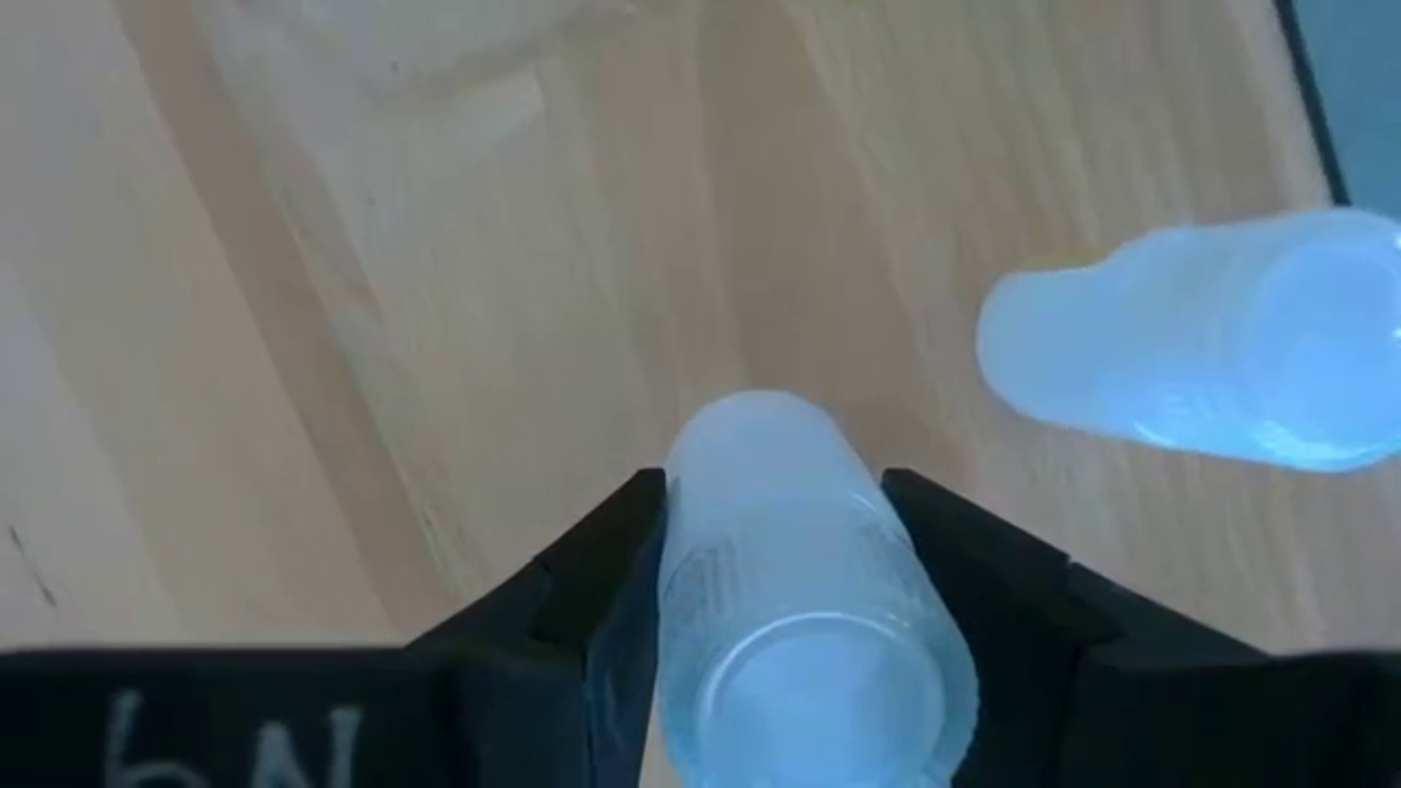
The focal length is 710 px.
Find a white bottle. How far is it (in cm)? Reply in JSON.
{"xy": [1209, 346], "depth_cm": 8.7}
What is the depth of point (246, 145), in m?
0.17
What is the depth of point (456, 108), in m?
0.13
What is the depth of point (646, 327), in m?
0.14
